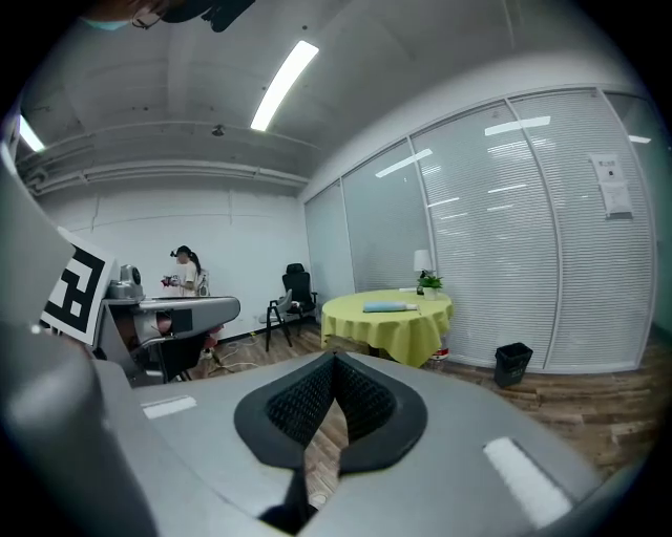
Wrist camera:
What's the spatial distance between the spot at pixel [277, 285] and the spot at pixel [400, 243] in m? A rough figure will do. 2.2 m
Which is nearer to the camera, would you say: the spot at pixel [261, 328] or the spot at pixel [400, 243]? The spot at pixel [400, 243]
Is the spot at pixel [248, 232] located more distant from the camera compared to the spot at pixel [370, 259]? Yes
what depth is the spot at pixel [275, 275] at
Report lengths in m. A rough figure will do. 2.8 m
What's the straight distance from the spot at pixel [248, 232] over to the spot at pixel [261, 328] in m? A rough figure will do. 1.7 m
